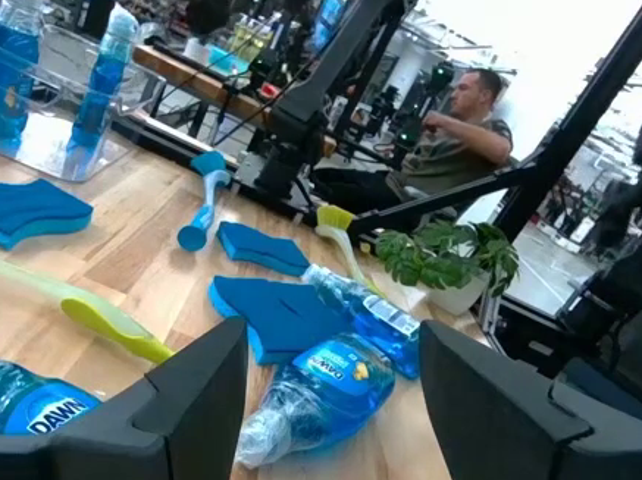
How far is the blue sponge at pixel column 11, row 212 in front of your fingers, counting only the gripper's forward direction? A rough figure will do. 287 mm more.
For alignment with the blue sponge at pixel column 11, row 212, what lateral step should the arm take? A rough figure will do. Probably 252 mm left.
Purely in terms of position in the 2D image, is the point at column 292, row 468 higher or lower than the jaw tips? In the 2D image, the point at column 292, row 468 appears lower than the jaw tips.
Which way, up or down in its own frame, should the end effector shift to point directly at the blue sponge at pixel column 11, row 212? Move down.
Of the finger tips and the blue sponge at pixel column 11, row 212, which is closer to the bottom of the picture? The finger tips are nearer the bottom of the picture than the blue sponge at pixel column 11, row 212.
